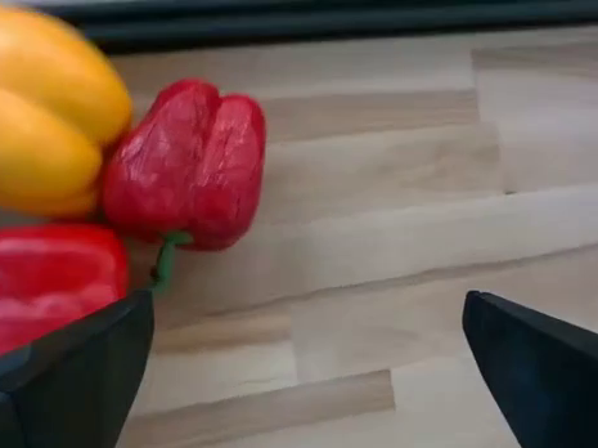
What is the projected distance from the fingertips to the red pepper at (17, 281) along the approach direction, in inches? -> 1.3
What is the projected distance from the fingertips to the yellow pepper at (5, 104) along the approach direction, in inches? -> 2.0
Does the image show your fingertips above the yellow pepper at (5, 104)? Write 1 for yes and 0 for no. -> 0
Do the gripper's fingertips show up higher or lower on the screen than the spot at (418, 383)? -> higher
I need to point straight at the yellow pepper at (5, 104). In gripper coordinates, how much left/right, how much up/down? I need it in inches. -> 4.0 to the left / 1.9 up
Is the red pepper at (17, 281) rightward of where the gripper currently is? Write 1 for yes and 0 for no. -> 0
